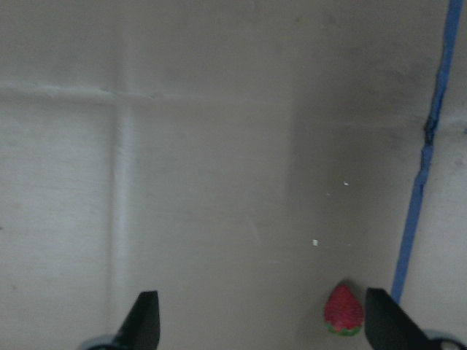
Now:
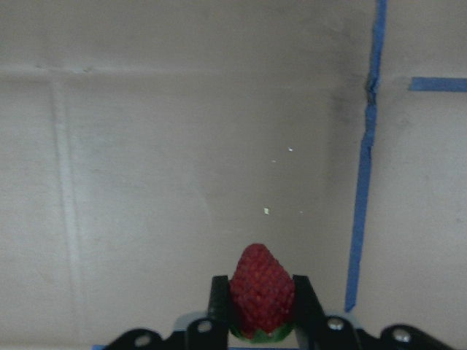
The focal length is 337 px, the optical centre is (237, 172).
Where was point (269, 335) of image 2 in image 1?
moved
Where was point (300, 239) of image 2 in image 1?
[346, 271]
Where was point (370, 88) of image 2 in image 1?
[429, 129]
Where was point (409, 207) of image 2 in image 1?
[453, 245]
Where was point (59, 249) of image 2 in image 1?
[103, 270]
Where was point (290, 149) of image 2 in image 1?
[346, 184]
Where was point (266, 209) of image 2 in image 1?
[315, 241]
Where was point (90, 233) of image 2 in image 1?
[137, 256]
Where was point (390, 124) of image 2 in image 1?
[444, 165]
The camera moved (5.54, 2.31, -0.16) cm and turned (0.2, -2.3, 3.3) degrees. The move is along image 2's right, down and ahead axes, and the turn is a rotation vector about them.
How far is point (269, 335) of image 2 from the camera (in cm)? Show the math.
In image 1: it moved, so can't triangulate
Depth by eye ≈ 12.9 cm
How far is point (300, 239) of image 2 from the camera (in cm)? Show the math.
In image 1: (346, 271)
Lens distortion: small
Corrected for the turn = (346, 271) rotated by (-0.2, 2.3, -3.3) degrees = (367, 267)
Shift in x = 367 - 300 = 67 px
Pixels from centre = 367 - 237 = 130 px
Depth = (focal length * move right - pixels from centre * move ahead) / shift = (337 * 5.54 - 130 * (-0.16)) / 67 = (1866.98 - (-20.8)) / 67 = 1887.78 / 67 = 28.2 cm
